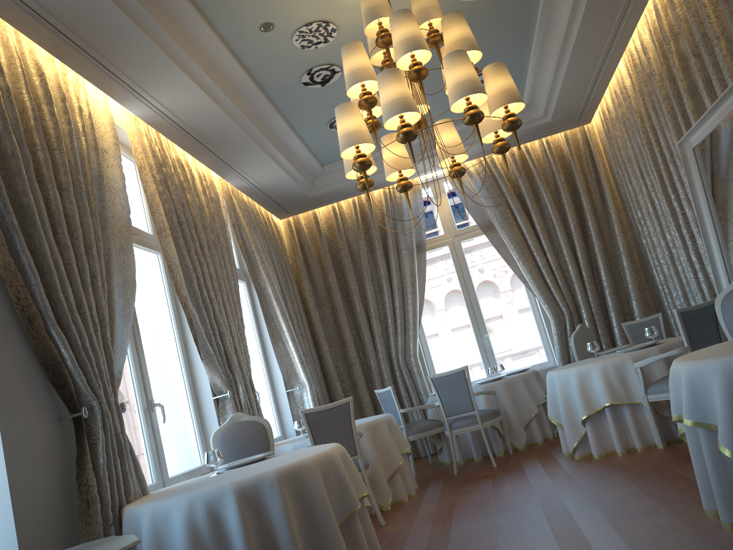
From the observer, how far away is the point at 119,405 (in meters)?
4.20

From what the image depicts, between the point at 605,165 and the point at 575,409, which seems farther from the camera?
the point at 605,165

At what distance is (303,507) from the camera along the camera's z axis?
3.67 metres

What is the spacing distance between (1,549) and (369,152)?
131 inches

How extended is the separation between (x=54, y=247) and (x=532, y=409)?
5.60m

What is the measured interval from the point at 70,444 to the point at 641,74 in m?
6.90

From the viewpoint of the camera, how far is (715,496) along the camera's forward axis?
3230 mm

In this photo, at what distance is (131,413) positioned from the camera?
684 inches

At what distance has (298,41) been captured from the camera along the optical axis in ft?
18.9

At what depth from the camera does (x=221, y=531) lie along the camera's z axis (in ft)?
11.4

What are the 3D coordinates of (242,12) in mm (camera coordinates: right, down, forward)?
(-1015, -2143, 5187)

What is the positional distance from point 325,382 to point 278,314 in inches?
68.3

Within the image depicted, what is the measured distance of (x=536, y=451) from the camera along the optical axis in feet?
23.1

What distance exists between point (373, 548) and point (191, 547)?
124cm

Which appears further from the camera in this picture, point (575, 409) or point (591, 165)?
point (591, 165)

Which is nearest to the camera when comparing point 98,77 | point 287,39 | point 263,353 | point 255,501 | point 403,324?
point 255,501

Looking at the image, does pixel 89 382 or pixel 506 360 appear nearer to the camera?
pixel 89 382

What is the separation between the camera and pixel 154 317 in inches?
253

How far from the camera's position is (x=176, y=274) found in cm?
598

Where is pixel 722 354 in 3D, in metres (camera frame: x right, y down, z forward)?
(1.78, 0.40, 3.18)

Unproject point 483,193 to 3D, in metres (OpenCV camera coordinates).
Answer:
(1.76, -1.24, 9.57)

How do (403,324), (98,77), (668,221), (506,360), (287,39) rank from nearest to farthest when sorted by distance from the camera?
(98,77), (287,39), (668,221), (403,324), (506,360)

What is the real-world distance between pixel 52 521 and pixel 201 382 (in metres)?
2.66
